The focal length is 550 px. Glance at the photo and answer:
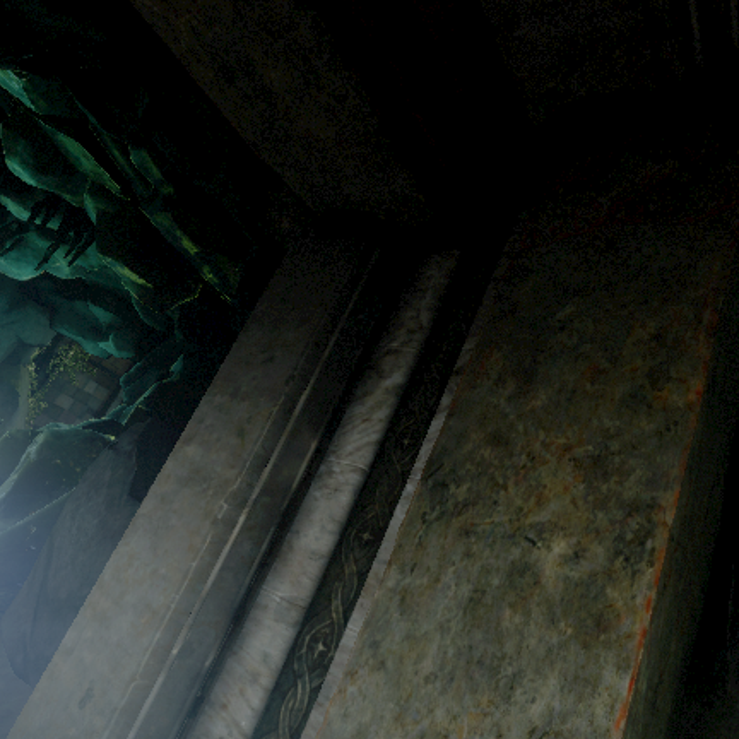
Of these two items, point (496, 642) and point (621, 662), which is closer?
point (621, 662)

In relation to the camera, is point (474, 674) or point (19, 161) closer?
point (474, 674)

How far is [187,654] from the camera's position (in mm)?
1786

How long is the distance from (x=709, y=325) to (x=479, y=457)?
1.95 feet

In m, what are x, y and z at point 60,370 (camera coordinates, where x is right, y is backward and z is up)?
(-17.56, -34.15, -0.29)

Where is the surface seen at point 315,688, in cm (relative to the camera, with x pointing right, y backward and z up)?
(-15, -151, -92)

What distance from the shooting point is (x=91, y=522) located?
5678 millimetres

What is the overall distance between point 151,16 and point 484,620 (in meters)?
2.07

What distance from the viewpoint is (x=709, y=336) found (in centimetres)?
114

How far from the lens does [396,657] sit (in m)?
1.13

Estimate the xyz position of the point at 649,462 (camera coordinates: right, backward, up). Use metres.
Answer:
(0.57, -1.05, -0.19)

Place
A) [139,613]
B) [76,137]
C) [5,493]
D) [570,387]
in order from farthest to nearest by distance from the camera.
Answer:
[76,137] → [5,493] → [139,613] → [570,387]

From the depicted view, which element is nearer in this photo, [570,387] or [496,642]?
[496,642]

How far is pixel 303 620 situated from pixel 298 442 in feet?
2.15

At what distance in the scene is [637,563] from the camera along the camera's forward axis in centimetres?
95

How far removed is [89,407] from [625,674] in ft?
129

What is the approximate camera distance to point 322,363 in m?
2.17

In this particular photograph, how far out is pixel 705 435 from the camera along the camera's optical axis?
1.16 metres

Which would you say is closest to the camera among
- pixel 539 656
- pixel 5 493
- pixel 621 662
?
pixel 621 662

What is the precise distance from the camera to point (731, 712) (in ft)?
5.65

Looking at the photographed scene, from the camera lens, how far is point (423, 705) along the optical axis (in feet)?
3.42

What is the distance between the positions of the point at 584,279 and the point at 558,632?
893 millimetres

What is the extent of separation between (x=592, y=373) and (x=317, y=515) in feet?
3.36
